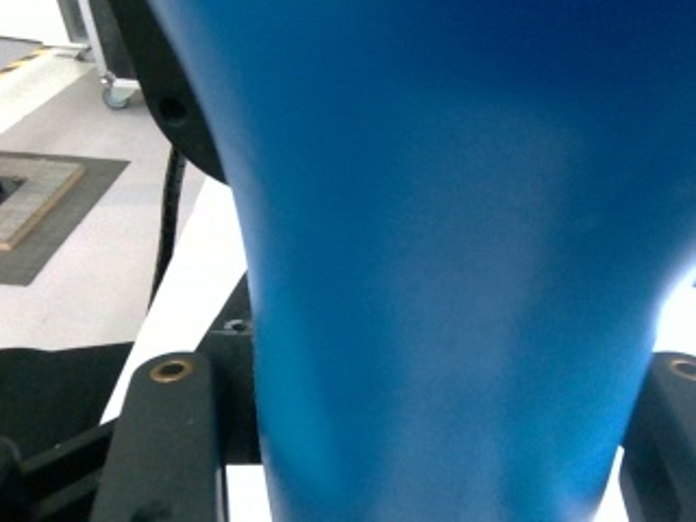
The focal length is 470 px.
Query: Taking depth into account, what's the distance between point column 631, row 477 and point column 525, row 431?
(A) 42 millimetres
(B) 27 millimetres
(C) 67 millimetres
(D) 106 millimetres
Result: B
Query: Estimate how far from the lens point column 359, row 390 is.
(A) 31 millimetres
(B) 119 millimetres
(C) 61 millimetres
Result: C
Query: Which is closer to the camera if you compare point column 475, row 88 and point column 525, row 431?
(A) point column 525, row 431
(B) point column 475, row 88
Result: B
